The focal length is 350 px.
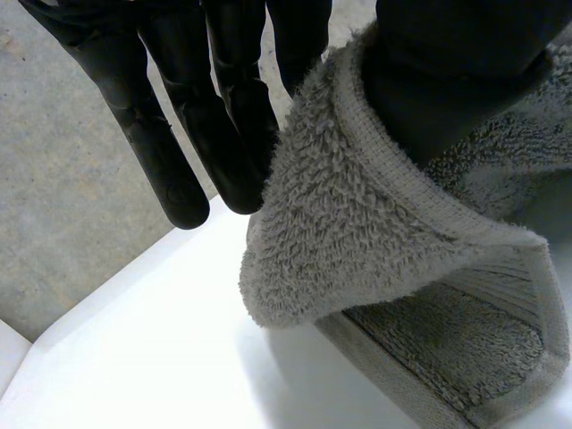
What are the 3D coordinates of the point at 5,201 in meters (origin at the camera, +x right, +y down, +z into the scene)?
(-0.478, -0.027, 0.591)

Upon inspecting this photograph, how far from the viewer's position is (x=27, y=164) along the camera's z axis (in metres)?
0.593

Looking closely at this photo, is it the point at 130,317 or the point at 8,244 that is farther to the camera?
the point at 8,244

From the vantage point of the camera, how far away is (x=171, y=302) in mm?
396

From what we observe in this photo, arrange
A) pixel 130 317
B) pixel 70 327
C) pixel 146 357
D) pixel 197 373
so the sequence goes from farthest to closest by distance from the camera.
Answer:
1. pixel 70 327
2. pixel 130 317
3. pixel 146 357
4. pixel 197 373

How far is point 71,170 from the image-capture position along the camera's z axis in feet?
2.031

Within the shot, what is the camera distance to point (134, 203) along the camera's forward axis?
0.668 metres

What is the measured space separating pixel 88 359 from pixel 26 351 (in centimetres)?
29.7

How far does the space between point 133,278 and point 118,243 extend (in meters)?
0.134

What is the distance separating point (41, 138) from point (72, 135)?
1.87 inches

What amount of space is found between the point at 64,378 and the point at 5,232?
0.345 meters

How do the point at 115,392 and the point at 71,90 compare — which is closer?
the point at 115,392

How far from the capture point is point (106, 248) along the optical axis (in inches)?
26.09

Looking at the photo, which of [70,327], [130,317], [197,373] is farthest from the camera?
[70,327]

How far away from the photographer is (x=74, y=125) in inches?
24.00

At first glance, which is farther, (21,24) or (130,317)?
(21,24)

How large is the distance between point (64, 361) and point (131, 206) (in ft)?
1.004

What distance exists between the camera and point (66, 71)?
1.940 ft

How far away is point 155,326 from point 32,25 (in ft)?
1.788

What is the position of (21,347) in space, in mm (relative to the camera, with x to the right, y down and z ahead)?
(-455, 222, 595)

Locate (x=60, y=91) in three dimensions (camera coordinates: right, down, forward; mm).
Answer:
(-386, -215, 593)

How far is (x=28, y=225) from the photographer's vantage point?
60.9 centimetres

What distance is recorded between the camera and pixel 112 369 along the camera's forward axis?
34.2cm
